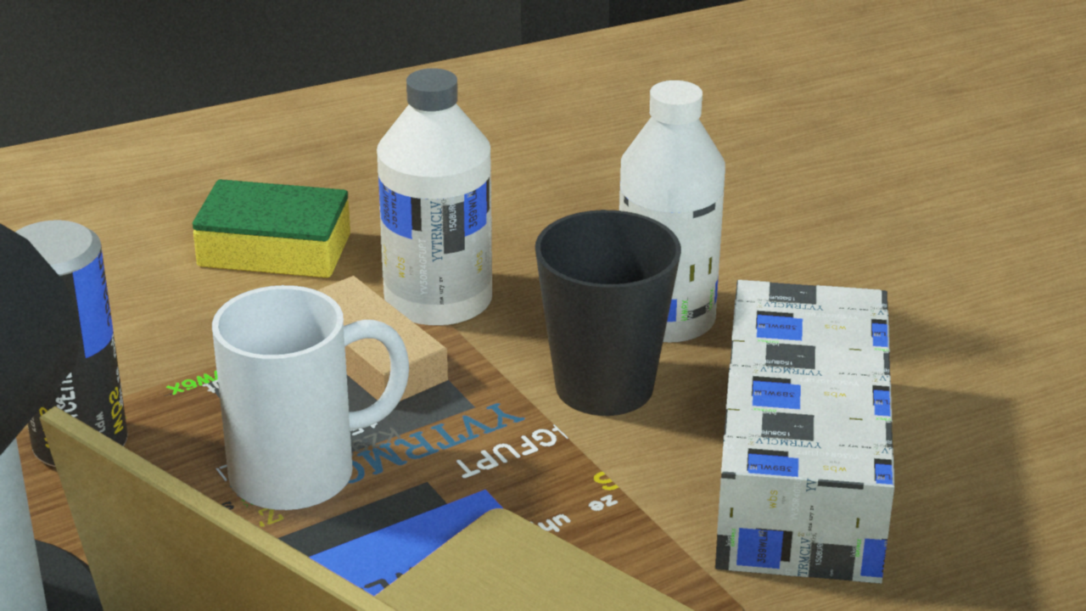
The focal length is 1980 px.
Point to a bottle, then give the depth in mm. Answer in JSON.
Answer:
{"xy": [680, 198], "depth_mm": 1148}

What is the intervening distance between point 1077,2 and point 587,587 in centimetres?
83.5

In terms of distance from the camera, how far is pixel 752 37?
1.554 meters

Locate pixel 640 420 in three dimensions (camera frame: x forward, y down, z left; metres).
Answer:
(1.138, 0.066, -0.056)

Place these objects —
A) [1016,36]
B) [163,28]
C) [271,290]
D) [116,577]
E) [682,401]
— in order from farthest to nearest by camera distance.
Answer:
[163,28] → [1016,36] → [682,401] → [271,290] → [116,577]

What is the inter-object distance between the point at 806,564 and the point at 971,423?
0.570 ft

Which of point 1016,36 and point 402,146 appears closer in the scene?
point 402,146

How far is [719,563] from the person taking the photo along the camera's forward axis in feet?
3.372

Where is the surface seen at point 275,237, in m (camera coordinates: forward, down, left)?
(1.249, -0.043, 0.169)

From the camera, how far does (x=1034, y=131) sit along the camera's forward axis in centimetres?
142.9

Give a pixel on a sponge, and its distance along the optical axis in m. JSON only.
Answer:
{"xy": [271, 228], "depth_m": 1.247}

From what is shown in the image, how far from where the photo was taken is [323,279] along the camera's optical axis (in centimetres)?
126.1

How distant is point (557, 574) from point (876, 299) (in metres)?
0.260

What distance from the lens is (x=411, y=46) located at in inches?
136.10

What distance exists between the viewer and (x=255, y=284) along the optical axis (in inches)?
49.44

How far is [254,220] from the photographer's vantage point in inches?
49.45

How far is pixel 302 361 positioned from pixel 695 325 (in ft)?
0.936

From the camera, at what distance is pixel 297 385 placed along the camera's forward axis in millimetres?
1024

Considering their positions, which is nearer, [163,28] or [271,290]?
[271,290]
